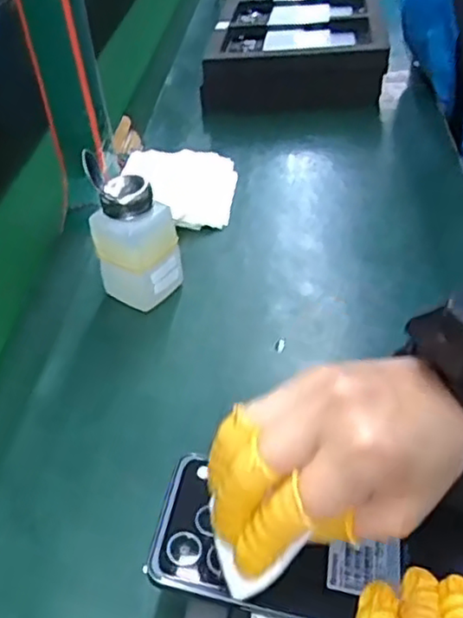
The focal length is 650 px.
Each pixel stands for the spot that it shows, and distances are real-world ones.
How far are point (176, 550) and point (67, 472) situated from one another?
11.2 cm

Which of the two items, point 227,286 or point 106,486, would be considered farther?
point 227,286

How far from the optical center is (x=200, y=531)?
0.331 metres

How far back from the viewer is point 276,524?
268 mm

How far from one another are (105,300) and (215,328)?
0.327ft

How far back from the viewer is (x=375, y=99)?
0.744 m

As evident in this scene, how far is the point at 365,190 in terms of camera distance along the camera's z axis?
2.050 ft

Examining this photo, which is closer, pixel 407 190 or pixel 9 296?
pixel 9 296

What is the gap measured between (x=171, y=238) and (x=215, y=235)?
0.094m

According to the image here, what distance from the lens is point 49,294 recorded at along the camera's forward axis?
538 mm

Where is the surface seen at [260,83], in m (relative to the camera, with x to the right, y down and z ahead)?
(0.034, -0.264, 0.752)

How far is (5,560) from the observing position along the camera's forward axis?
1.196 ft

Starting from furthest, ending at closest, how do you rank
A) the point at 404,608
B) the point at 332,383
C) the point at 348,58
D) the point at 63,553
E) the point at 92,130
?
the point at 348,58 > the point at 92,130 > the point at 63,553 > the point at 404,608 > the point at 332,383

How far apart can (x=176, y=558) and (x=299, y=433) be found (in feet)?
0.338

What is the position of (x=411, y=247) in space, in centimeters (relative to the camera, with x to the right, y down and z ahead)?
(15.1, -5.2, 55.4)

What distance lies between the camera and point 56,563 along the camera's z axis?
0.363 metres

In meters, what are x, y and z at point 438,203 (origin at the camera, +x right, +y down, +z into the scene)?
(0.192, -0.099, 0.613)

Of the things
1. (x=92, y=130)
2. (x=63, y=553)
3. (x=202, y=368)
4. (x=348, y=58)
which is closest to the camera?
(x=63, y=553)

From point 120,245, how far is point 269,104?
0.353 metres

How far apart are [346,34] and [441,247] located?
386 millimetres

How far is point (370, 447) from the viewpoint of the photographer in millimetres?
255

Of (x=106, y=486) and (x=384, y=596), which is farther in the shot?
(x=106, y=486)

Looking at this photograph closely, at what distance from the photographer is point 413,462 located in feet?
0.866
